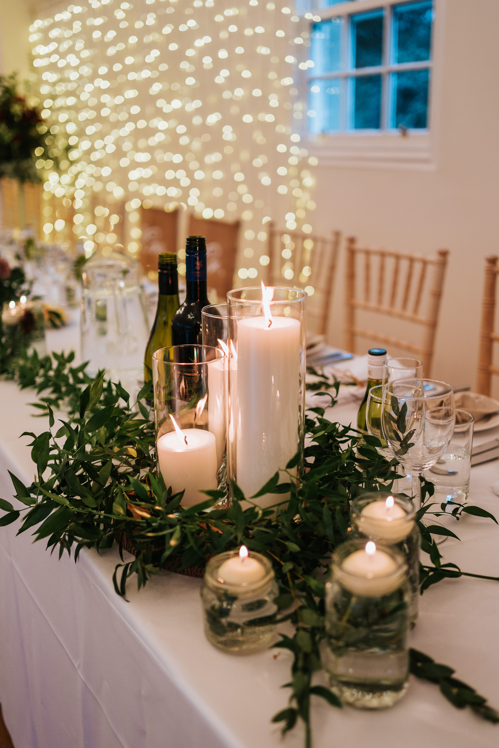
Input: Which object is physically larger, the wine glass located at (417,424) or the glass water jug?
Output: The glass water jug is bigger.
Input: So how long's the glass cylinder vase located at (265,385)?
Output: I make the glass cylinder vase located at (265,385) about 0.28 m.
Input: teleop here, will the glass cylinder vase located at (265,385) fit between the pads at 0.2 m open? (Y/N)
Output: Y
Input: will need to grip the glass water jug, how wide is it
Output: About 0.13 m across.
